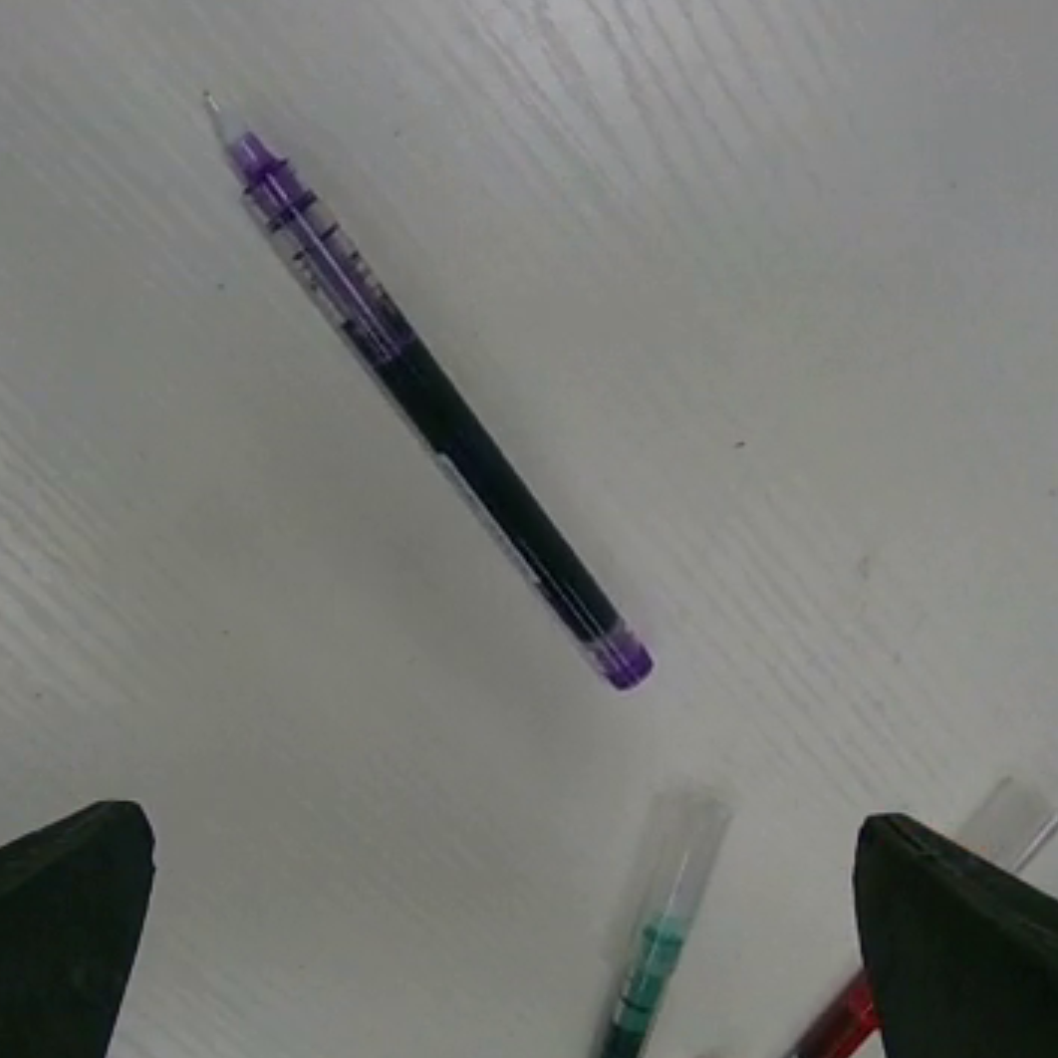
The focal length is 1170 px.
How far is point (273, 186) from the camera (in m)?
0.183
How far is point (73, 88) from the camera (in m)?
0.177
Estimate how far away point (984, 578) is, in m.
0.237
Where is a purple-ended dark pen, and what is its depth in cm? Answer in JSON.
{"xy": [300, 228], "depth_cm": 18.7}
